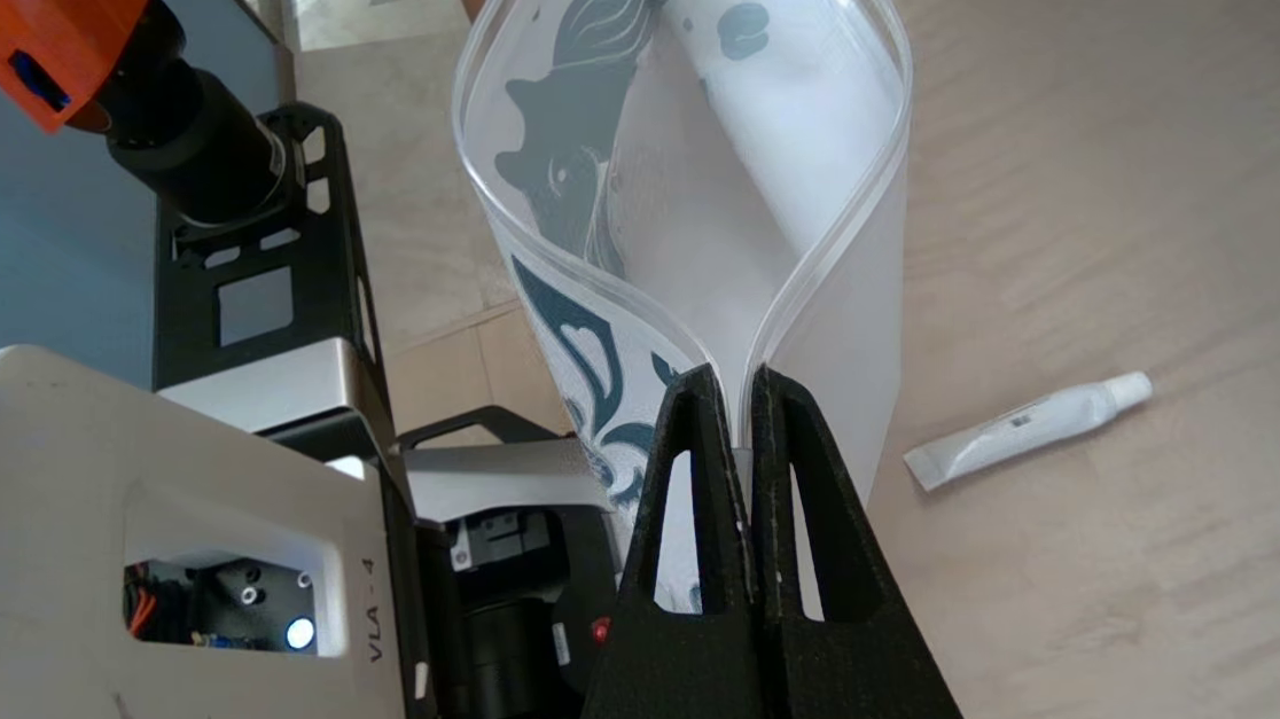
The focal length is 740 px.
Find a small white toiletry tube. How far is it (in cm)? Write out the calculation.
Location: (1024, 431)
Endpoints: (910, 472), (1150, 383)
Apparent size = sqrt((1150 - 910)^2 + (472 - 383)^2) = 256 px
Actual size: about 7.6 cm
Depth = focal length * actual size / apparent size = 740 * 7.6 / 256 = 22.0 cm
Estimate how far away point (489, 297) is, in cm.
129.0
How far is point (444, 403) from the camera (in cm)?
122.8
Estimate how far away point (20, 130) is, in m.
0.789
